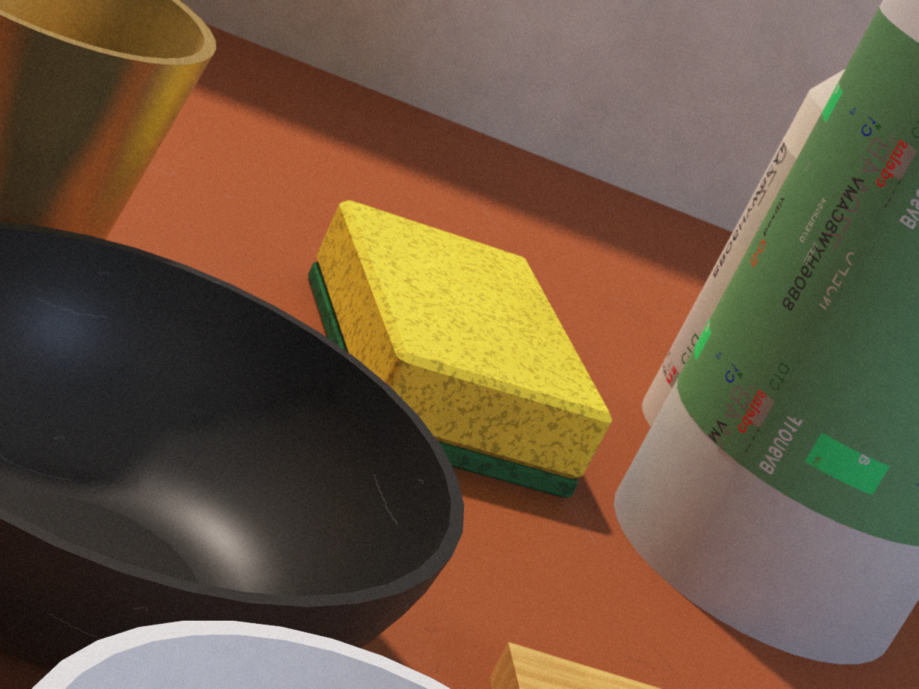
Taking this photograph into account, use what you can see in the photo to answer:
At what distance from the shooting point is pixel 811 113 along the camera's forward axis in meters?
0.562

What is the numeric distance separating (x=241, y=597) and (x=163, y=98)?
154 millimetres

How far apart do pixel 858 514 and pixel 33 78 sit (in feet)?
0.759

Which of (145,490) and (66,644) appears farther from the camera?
(145,490)

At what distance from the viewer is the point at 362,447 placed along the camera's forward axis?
42.1 centimetres

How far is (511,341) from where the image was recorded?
0.533 m

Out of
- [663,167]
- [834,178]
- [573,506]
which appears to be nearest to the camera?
[834,178]

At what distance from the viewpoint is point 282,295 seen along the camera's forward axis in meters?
0.566

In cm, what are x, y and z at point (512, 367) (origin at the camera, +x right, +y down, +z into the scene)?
(1.5, 0.6, 51.6)

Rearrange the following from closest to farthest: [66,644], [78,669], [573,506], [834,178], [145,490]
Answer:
[78,669], [66,644], [145,490], [834,178], [573,506]

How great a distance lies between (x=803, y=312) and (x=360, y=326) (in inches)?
4.89

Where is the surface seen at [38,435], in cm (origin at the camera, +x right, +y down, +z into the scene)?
(-9.3, 2.0, 41.8)

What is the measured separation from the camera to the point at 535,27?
0.790m

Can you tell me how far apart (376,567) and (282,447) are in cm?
4.6

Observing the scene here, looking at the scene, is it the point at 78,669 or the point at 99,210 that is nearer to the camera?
the point at 78,669

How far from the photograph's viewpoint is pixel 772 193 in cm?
57.0

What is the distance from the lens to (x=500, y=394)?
0.504m

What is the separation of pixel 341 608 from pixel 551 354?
8.35 inches

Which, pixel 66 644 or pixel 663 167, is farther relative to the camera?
pixel 663 167

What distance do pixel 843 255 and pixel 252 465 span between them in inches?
6.18

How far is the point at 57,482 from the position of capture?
41.3cm

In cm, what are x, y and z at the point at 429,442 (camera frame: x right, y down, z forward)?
(-0.7, 2.1, 40.7)

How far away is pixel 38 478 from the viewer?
0.411 meters
